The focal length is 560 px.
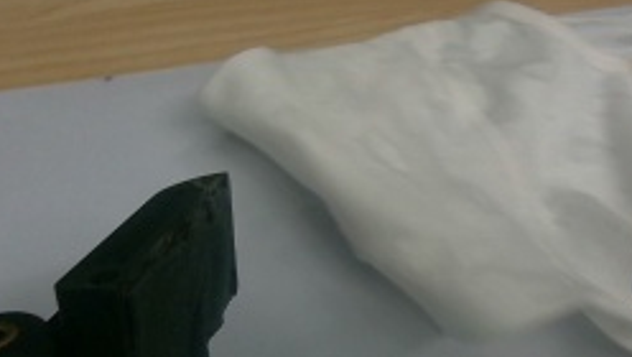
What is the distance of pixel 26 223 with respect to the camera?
0.527ft

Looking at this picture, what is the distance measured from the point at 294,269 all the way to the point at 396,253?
2.9 centimetres

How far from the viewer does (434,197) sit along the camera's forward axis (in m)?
0.179

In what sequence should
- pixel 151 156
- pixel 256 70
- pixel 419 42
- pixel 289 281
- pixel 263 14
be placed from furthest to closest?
pixel 263 14
pixel 419 42
pixel 256 70
pixel 151 156
pixel 289 281

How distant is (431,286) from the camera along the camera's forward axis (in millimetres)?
153

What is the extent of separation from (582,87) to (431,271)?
125 mm

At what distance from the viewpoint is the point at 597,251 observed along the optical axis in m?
0.172

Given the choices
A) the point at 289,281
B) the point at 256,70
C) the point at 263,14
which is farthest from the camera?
the point at 263,14

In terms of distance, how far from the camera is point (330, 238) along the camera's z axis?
0.167 metres

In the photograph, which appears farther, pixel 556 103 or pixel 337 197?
pixel 556 103

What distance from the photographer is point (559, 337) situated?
0.504 ft

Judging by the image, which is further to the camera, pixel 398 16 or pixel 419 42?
pixel 398 16

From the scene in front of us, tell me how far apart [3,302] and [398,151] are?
0.121m

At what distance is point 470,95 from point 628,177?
2.65 inches

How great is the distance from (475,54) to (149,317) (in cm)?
19.5

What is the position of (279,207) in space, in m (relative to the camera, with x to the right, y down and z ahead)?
(-0.011, 0.009, 0.172)

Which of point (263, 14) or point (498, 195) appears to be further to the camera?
point (263, 14)

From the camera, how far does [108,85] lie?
196 millimetres

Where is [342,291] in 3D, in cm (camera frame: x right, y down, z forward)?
(0.8, 3.2, 15.7)

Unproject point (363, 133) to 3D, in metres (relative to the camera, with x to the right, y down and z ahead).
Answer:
(0.017, -0.016, 0.194)

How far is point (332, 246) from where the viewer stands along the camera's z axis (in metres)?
0.166

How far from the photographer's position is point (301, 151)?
7.13 inches

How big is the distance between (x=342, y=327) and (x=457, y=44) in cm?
13.7
